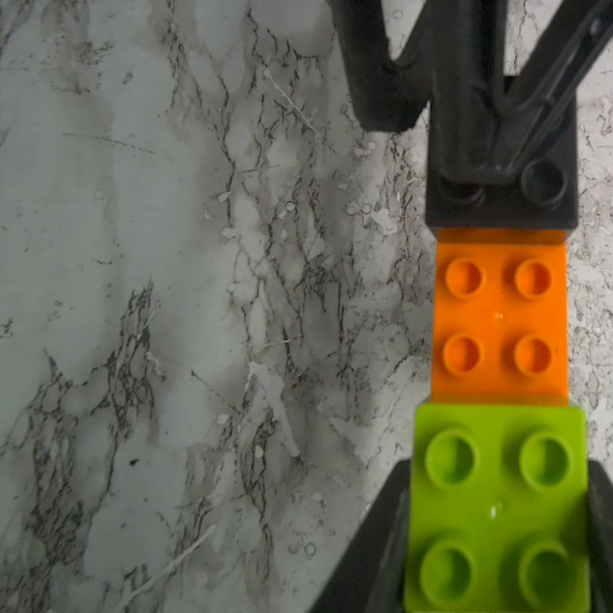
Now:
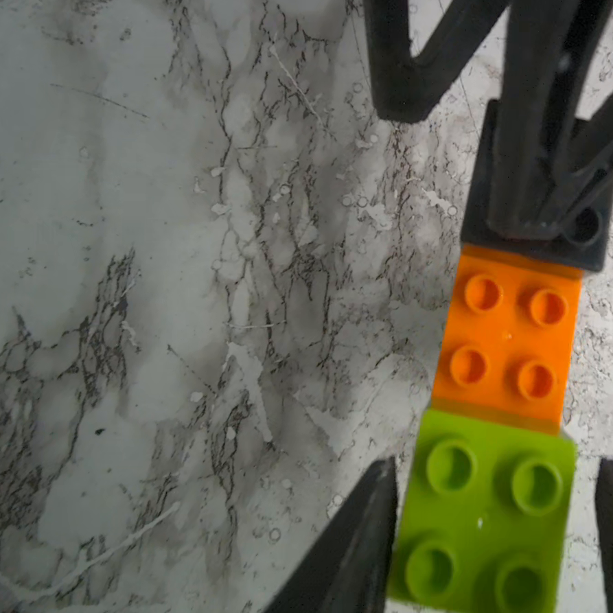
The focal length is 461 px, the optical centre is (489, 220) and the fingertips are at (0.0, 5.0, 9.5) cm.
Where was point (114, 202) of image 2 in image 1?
[129, 238]
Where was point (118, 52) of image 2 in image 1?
[122, 95]
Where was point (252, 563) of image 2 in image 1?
[291, 580]
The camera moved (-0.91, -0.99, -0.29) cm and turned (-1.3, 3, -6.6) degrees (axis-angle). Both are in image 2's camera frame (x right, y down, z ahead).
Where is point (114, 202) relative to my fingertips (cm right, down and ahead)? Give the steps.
Match in image 1: (129, 238)
Lens distortion: small
With the camera's turn undone = (129, 238) rotated by (1.3, -3, 6.6) degrees = (89, 183)
Parallax in x = 89 - 114 = -25 px
Pixels from centre = 89 - 489 = -400 px
Depth = (focal length * move right - pixels from centre * move ahead) / parallax = (461 * (-0.91) - (-400) * (-0.29)) / (-25) = (-419.51 - 116) / (-25) = -535.51 / (-25) = 21.4 cm
Right of the camera = (x - centre x) * depth / focal length = (114 - 489) * 21.4 / 461 = -17.4 cm
Down from the camera = (y - centre y) * depth / focal length = (202 - 220) * 21.4 / 461 = -0.8 cm
From the fingertips = (right, down, depth) - fingertips = (-17.4, -0.8, 21.4) - (0.0, 5.0, 9.5) = (-17.4, -5.8, 11.9) cm
Between the fingers? no
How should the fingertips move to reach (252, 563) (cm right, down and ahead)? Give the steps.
Match in image 1: (291, 580)
Lens distortion: small, but non-square pixels can throw off triangulation
Depth: about 20.0 cm
Right of the camera: about -10.3 cm
Down from the camera: about 14.0 cm
From the fingertips = (right, down, depth) - fingertips = (-10.3, 14.0, 20.0) - (0.0, 5.0, 9.5) = (-10.3, 9.0, 10.5) cm
Between the fingers? no
